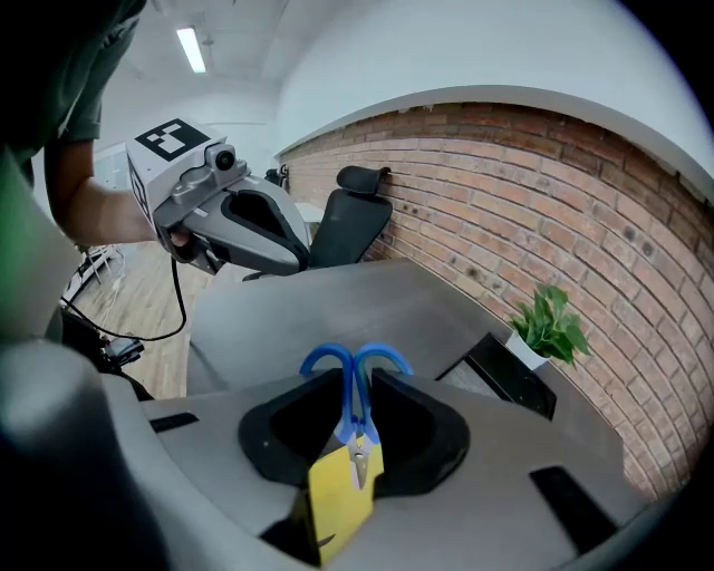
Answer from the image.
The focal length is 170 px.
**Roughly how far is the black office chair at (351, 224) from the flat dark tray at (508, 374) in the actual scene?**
32.4 inches

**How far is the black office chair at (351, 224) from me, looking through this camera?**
32.7 inches

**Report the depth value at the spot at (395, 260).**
28.4 inches

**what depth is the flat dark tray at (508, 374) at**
8.5 inches

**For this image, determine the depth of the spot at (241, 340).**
11.2 inches

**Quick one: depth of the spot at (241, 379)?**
8.8 inches

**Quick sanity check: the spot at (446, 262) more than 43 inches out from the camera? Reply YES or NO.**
NO

